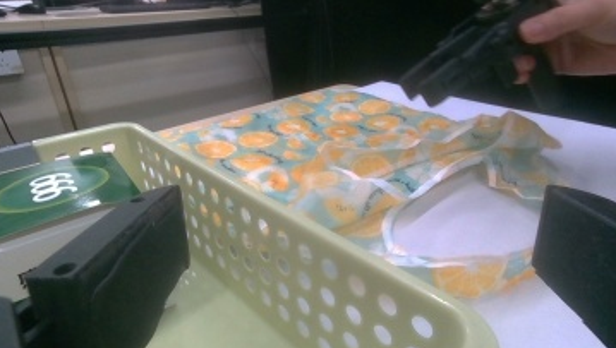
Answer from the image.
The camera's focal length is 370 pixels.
Along the camera's viewing axis, the spot at pixel (107,52) is 141.8 centimetres out.
The additional distance from the camera to the spot at pixel (134,21), beyond the spot at pixel (591,276), is 102.7 centimetres.
By my estimate, the spot at pixel (11,40) is 93.2 centimetres from the camera.
Comparing the spot at pixel (440,155) with the spot at pixel (570,297), the nearer to the camera is the spot at pixel (570,297).
